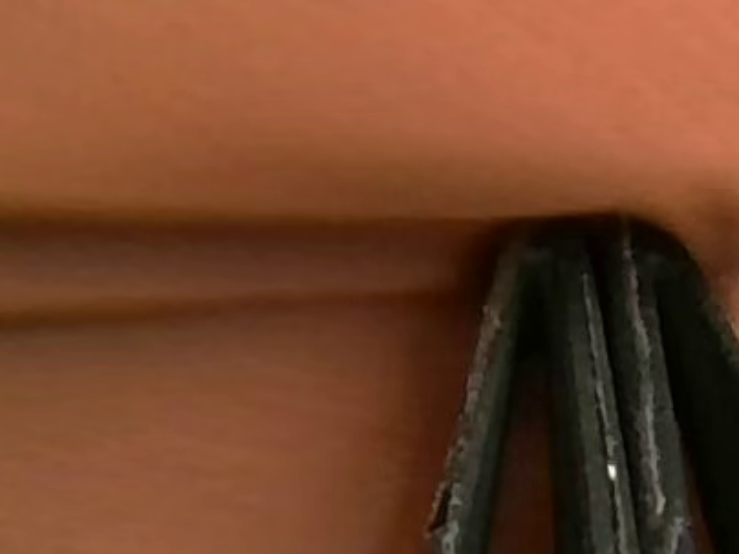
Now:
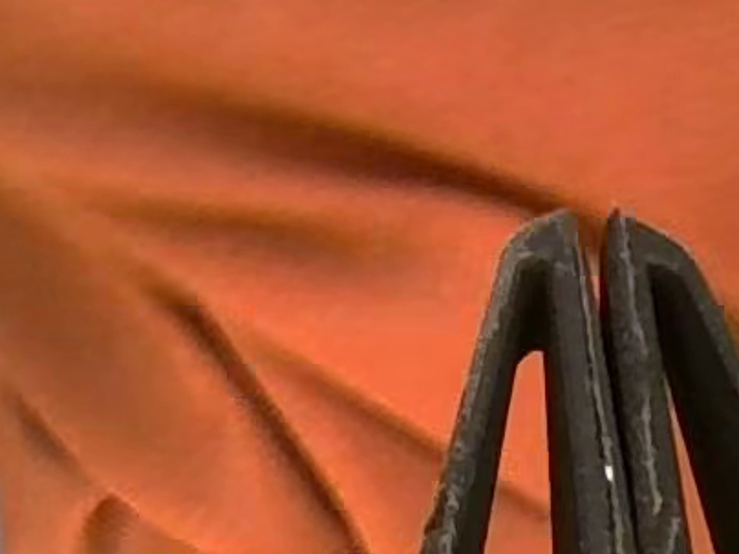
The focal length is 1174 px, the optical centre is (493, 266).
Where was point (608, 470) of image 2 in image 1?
on the gripper
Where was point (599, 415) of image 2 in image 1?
on the gripper
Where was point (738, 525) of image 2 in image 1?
on the gripper
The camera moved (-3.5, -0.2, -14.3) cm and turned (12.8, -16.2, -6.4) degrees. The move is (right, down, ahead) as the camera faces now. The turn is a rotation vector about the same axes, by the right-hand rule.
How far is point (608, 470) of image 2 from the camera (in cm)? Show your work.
Same point in image 1: it moves with the camera, so can't triangulate
Depth ≈ 9.2 cm
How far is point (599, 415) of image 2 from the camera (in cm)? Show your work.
Same point in image 1: it moves with the camera, so can't triangulate
Depth ≈ 9.6 cm
